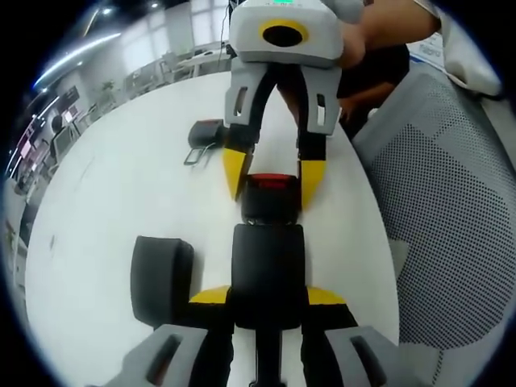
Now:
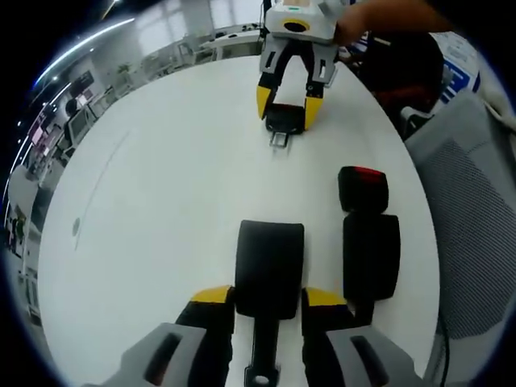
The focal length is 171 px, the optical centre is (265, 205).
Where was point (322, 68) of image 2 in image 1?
moved
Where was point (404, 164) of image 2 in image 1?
[342, 166]
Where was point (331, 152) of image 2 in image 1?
hidden
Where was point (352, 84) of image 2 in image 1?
hidden
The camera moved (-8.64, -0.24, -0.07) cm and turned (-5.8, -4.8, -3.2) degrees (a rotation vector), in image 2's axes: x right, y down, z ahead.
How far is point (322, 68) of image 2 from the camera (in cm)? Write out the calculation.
Same point in image 1: it moved, so can't triangulate
Estimated depth ≈ 15.9 cm
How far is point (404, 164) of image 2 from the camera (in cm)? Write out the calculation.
Same point in image 1: (342, 166)
Lens distortion: too large to triangulate
Estimated depth ≈ 18.4 cm
